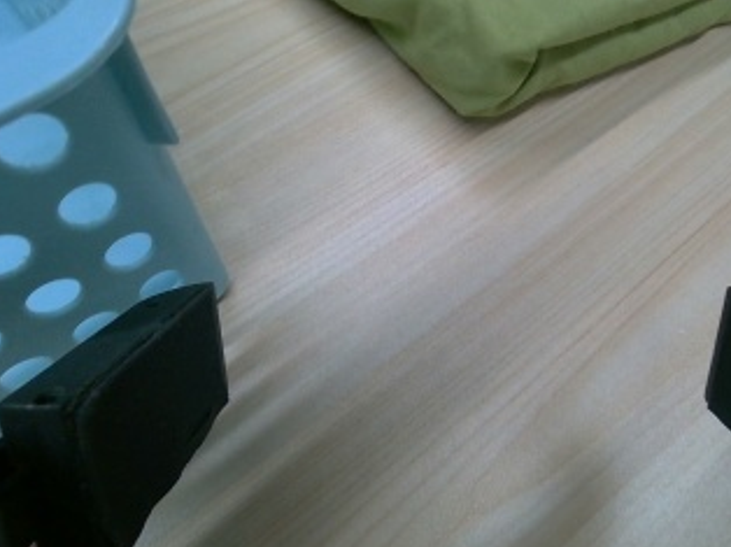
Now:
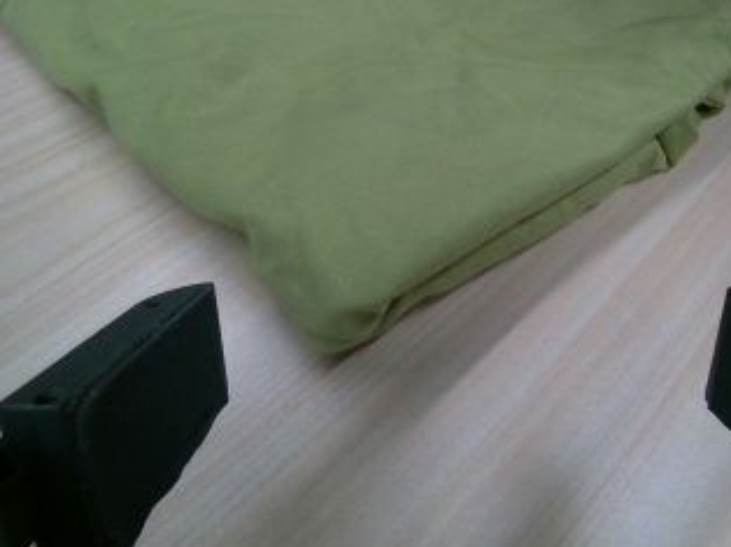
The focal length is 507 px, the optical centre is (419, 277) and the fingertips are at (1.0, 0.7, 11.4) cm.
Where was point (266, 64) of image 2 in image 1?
out of view
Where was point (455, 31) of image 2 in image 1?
out of view
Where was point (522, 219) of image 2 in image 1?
[639, 21]
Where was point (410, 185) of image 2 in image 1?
out of view
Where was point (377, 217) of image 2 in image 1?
out of view
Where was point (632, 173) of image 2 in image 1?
[730, 9]
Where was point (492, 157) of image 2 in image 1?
out of view
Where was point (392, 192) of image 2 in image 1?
out of view
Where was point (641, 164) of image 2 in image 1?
out of view
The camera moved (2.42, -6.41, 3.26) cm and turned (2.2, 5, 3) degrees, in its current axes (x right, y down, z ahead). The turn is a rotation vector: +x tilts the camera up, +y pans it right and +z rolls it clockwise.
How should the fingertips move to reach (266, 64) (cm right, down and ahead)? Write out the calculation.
In image 1: out of view, so can't triangulate
Estimated depth ≈ 17.2 cm
Right of the camera = (x − centre x) × depth ÷ focal length = (266 − 419) × 17.2 ÷ 507 = -5.2 cm
Down from the camera = (y − centre y) × depth ÷ focal length = (64 − 277) × 17.2 ÷ 507 = -7.2 cm
Offset = (right, down, depth) − fingertips = (-5.2, -7.2, 17.2) − (1.0, 0.7, 11.4) = (-6.2, -7.9, 5.8) cm
If I closed now, would that point be between the fingertips? no
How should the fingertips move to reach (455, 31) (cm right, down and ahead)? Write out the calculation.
In image 1: out of view, so can't triangulate
Estimated depth ≈ 19.3 cm
Right of the camera = (x − centre x) × depth ÷ focal length = (455 − 419) × 19.3 ÷ 507 = 1.4 cm
Down from the camera = (y − centre y) × depth ÷ focal length = (31 − 277) × 19.3 ÷ 507 = -9.4 cm
Offset = (right, down, depth) − fingertips = (1.4, -9.4, 19.3) − (1.0, 0.7, 11.4) = (0.4, -10.1, 7.9) cm
If I closed now, would that point be between the fingertips? no
